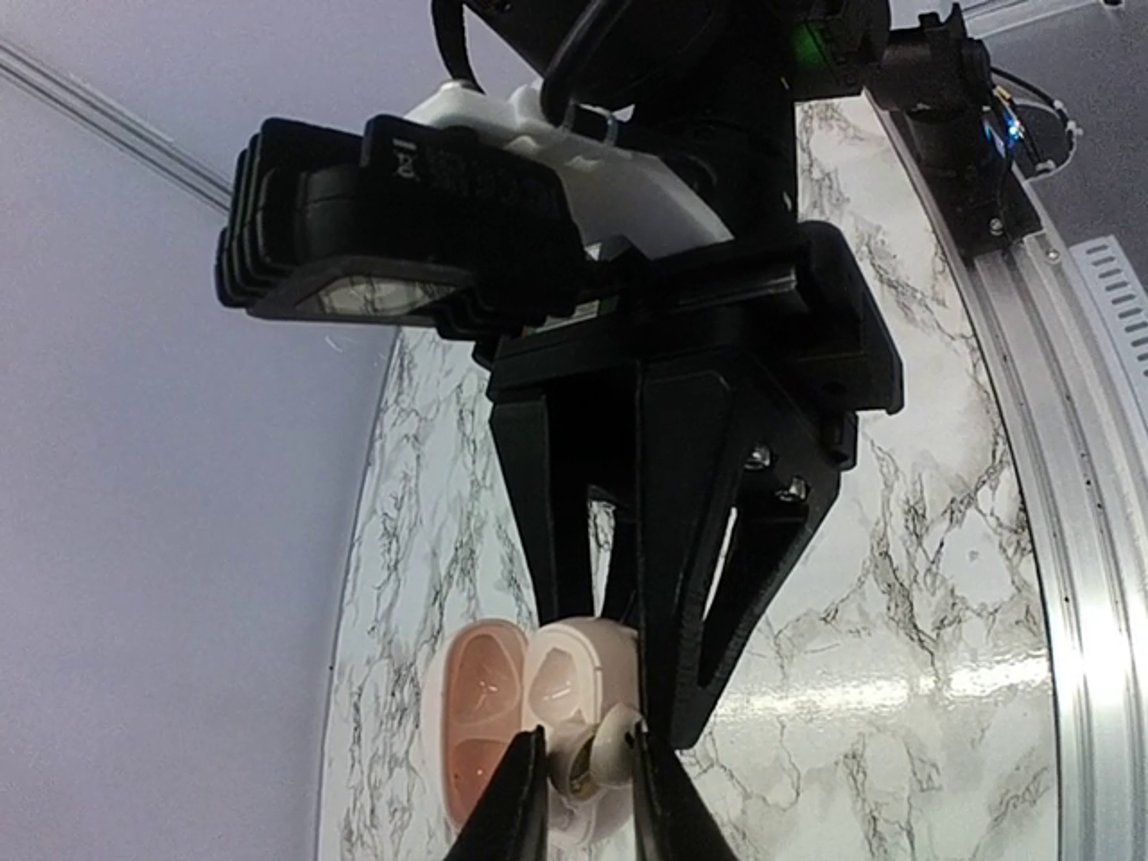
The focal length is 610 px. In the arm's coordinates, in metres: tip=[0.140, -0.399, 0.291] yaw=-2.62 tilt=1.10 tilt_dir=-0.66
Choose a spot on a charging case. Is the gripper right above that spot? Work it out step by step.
Charging case: pixel (564, 680)
Going straight down, the gripper lands at: (623, 757)
Error right in the image: about -0.012 m
Error up in the image: about 0.016 m
Image right, in the arm's axes = (cos(yaw), sin(yaw)) = (cos(-2.62), sin(-2.62)) = (-0.867, -0.498)
Image up, in the arm's axes = (-sin(yaw), cos(yaw)) = (0.498, -0.867)
Move = error right * image right + error up * image up = -0.012 * (-0.867, -0.498) + 0.016 * (0.498, -0.867) = (0.018, -0.008) m
Target = tip + move = (0.140, -0.399) + (0.018, -0.008) = (0.158, -0.407) m
Length of the move = sqrt(0.018^2 + (-0.008)^2) = 0.01970 m
Lined up (within 0.02 m)? 0.01970 < 0.02, so yes
